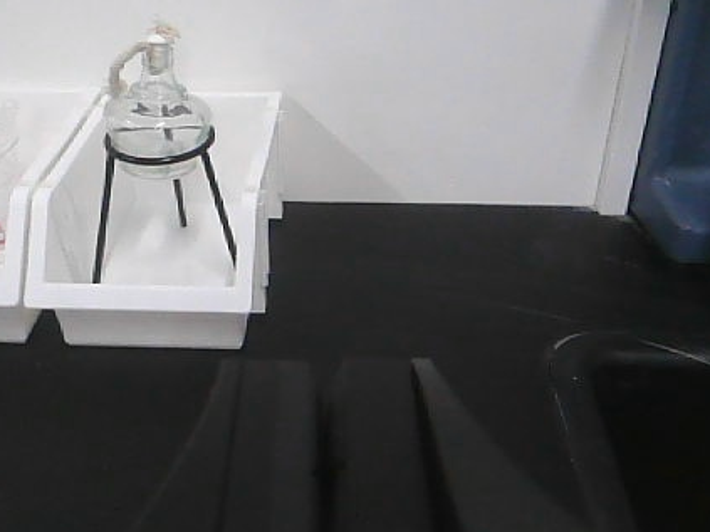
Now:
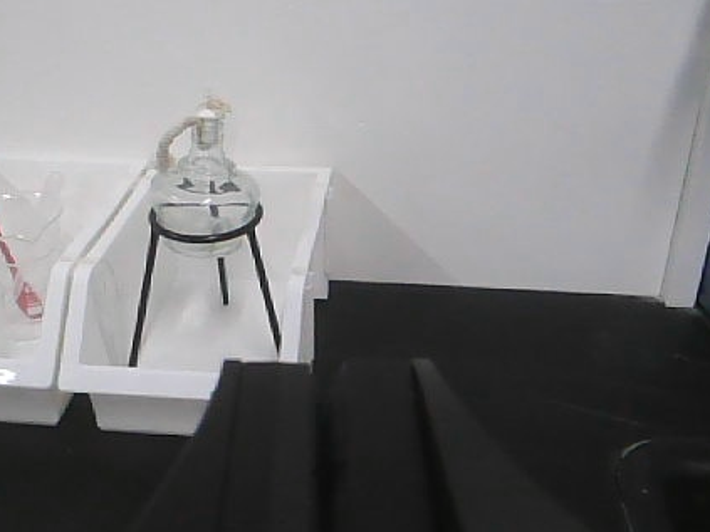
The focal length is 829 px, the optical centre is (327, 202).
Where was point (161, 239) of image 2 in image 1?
[117, 162]
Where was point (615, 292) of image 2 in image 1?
[553, 203]
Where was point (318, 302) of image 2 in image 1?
[272, 222]
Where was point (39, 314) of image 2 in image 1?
[1, 240]
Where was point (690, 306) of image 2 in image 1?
[622, 213]
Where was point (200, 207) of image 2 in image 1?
[154, 130]
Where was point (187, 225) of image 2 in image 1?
[142, 149]
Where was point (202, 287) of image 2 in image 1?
[160, 208]
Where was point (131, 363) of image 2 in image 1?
[95, 280]
